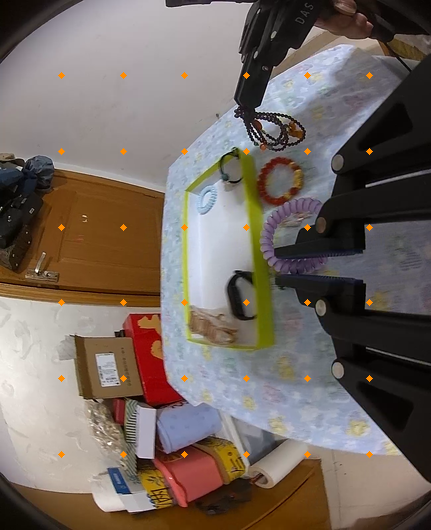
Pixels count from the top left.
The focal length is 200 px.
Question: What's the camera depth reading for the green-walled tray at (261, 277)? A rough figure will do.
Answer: 0.23 metres

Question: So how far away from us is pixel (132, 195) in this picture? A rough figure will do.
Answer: 1.26 metres

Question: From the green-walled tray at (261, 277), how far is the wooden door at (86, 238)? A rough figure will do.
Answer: 1.05 metres

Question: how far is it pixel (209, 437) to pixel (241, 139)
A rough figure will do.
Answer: 1.03 metres

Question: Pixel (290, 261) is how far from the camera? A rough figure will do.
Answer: 0.13 metres

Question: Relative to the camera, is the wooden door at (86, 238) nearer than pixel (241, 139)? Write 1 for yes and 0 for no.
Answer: 0

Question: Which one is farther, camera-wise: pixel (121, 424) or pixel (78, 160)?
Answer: Pixel (78, 160)

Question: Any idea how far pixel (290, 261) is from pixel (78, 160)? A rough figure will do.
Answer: 1.58 metres

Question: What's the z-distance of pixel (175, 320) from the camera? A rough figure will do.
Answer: 0.41 metres

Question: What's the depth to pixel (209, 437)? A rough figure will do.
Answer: 0.65 metres

